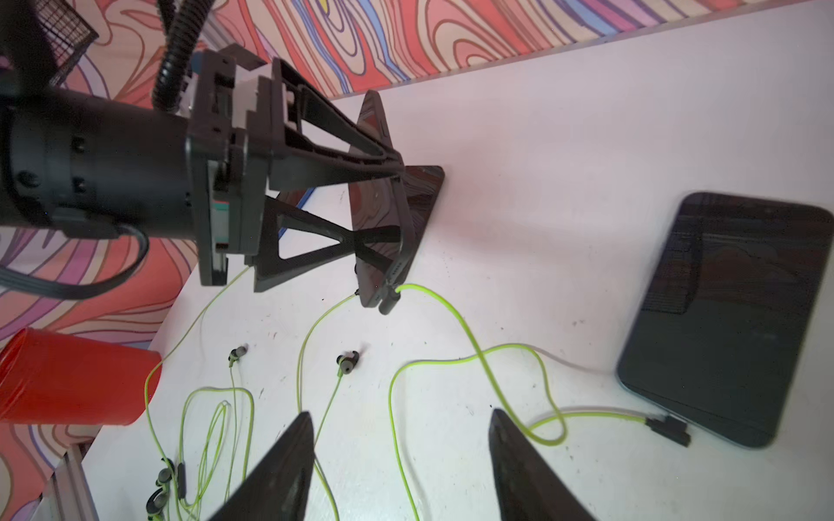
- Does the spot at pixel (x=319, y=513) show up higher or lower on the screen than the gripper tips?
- Lower
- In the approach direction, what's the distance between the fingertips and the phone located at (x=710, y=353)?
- About 7.7 centimeters
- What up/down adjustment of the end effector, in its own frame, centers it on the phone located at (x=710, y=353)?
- Down by 4.1 centimeters
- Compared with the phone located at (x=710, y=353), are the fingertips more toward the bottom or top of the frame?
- Bottom
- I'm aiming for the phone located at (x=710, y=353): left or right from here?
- Right
